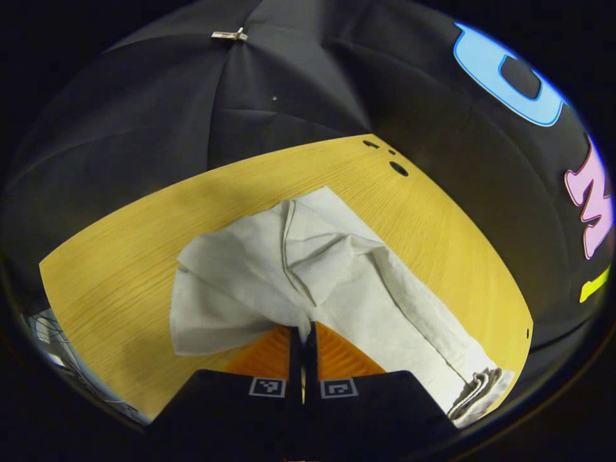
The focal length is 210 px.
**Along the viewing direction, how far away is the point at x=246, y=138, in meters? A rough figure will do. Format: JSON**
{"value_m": 0.50}

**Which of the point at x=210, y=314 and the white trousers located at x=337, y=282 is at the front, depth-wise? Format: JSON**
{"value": "point at x=210, y=314"}

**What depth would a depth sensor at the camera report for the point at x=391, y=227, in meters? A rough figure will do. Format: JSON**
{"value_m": 0.27}

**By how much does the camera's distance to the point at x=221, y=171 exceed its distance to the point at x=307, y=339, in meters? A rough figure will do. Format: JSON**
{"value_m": 0.11}

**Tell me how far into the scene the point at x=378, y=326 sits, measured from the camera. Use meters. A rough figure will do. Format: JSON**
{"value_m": 0.15}

